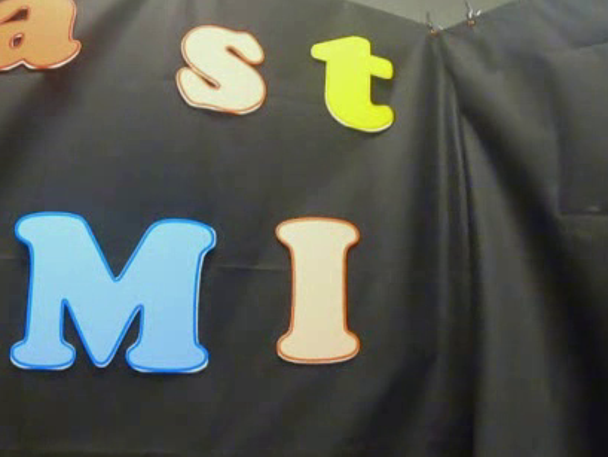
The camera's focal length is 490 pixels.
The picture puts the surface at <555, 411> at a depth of 75.0 centimeters.
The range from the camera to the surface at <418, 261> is 102.0 centimeters.
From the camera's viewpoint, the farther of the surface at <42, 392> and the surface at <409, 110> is the surface at <409, 110>.
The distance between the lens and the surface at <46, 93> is 76.8 centimeters.
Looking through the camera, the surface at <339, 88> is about 106.3 centimeters away.
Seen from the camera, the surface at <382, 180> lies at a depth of 103.8 centimeters.
